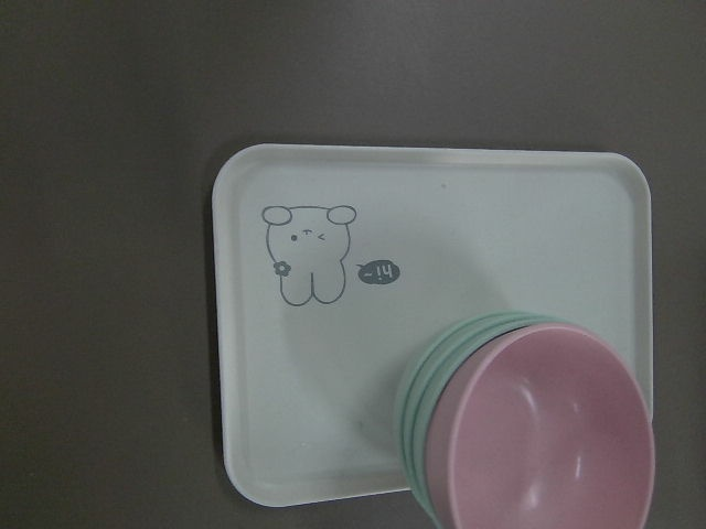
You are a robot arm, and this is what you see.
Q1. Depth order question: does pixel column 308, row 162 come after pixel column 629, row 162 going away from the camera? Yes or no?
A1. no

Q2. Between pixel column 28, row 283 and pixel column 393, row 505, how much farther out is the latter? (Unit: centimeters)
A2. Around 5.4 cm deeper.

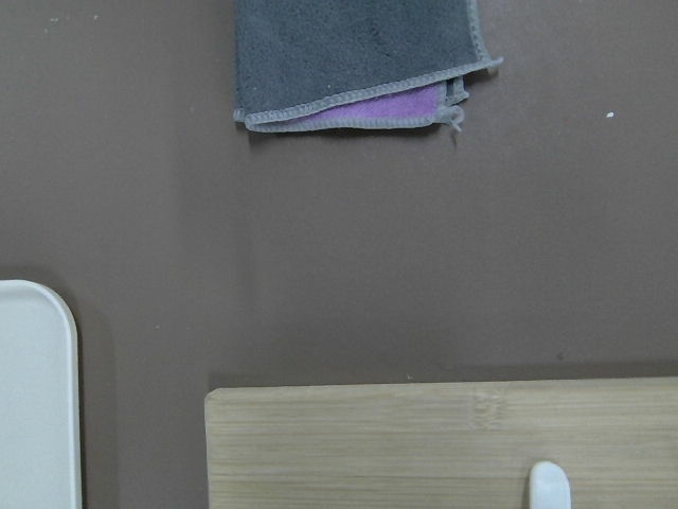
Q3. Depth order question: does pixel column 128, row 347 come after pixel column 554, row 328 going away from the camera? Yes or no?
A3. yes

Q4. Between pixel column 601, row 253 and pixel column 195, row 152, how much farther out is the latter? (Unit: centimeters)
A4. Around 3.6 cm deeper.

